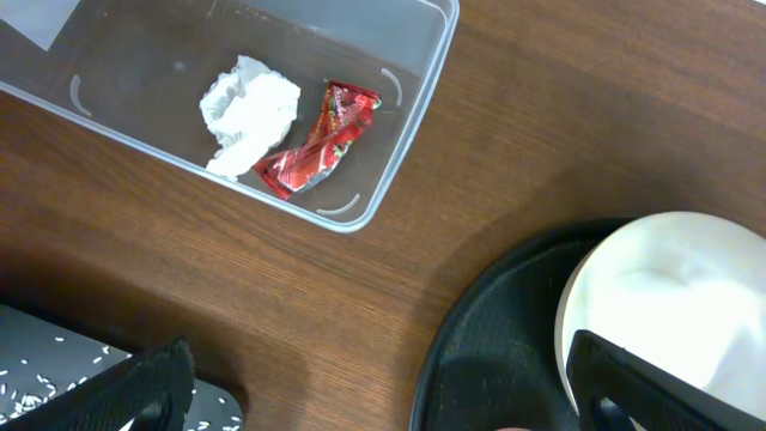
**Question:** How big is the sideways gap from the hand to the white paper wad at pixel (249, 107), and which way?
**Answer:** Roughly 4.2 in to the left.

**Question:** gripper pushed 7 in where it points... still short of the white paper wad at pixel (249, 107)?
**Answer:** Yes.

